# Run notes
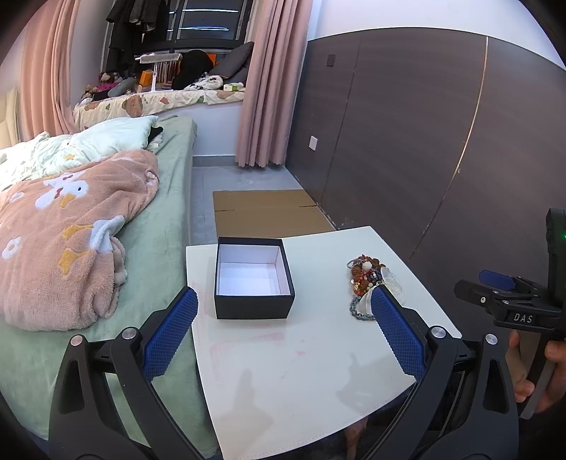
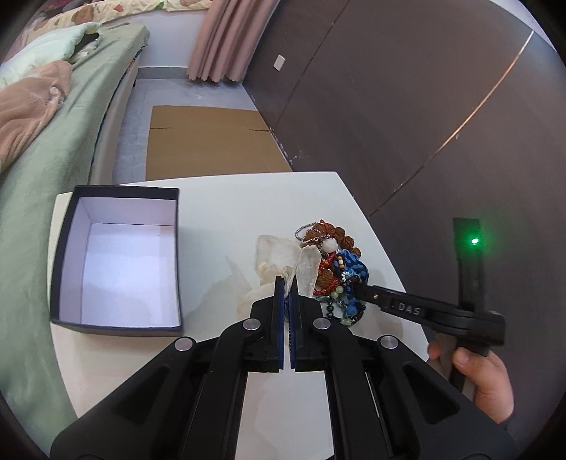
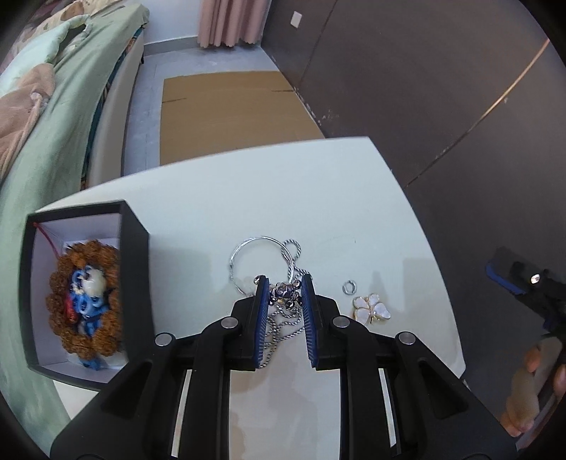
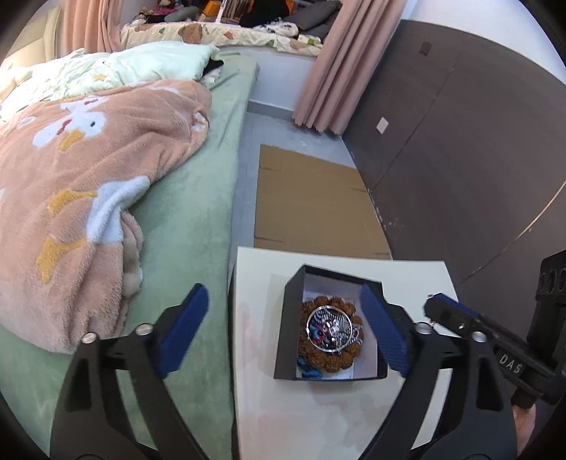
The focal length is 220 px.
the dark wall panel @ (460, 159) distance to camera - 65 centimetres.
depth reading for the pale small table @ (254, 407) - 16 centimetres.
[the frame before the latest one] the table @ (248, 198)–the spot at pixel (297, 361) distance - 15 centimetres.
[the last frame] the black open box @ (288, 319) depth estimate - 21 centimetres.
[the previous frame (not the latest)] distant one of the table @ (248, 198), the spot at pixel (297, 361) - The table @ (248, 198).
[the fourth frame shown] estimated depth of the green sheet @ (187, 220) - 28 centimetres.
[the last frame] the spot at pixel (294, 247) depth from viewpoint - 88 centimetres.
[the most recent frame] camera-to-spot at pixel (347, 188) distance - 125 centimetres.
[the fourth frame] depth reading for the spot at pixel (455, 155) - 67 centimetres.
